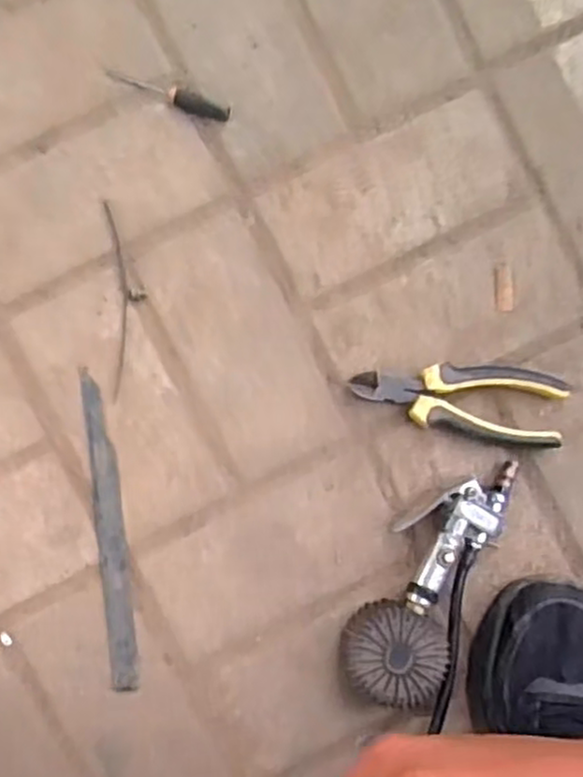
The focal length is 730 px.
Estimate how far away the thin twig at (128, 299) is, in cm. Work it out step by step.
Edge pixels: (107, 199), (119, 398)
True size across the view ~ 14.7 cm
Size in pixels = sqrt((119 - 107)**2 + (398 - 199)**2) = 199 px
Distance = focal length * true size / size in pixels = 730 * 14.7 / 199 = 53.9 cm
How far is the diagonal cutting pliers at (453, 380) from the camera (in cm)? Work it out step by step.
Edge pixels: (355, 397), (558, 432)
True size across the view ~ 15.0 cm
Size in pixels = sqrt((558 - 355)**2 + (432 - 397)**2) = 206 px
Distance = focal length * true size / size in pixels = 730 * 15.0 / 206 = 53.2 cm
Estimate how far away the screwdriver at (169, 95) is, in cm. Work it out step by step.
Edge pixels: (106, 70), (228, 121)
True size across the view ~ 9.6 cm
Size in pixels = sqrt((228 - 106)**2 + (121 - 70)**2) = 132 px
Distance = focal length * true size / size in pixels = 730 * 9.6 / 132 = 53.1 cm
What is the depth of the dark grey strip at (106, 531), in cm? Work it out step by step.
Edge pixels: (91, 375), (128, 692)
True size across the view ~ 23.5 cm
Size in pixels = sqrt((128 - 91)**2 + (692 - 375)**2) = 319 px
Distance = focal length * true size / size in pixels = 730 * 23.5 / 319 = 53.8 cm
